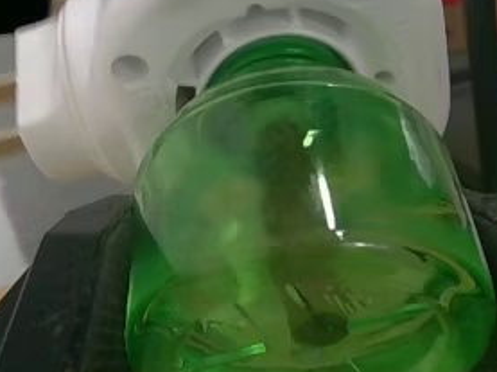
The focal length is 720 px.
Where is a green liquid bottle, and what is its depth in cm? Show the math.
Pixel: (311, 286)
Edge pixels: (138, 223), (478, 245)
Size in pixels = √((478 − 138)² + (245 − 223)²) = 341 px
Physical size ≈ 3.8 cm
Distance from the camera = focal length × physical size ÷ size in pixels = 720 × 3.8 ÷ 341 = 8.0 cm
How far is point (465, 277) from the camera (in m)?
0.074
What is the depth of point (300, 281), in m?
0.074
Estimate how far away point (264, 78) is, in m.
0.089
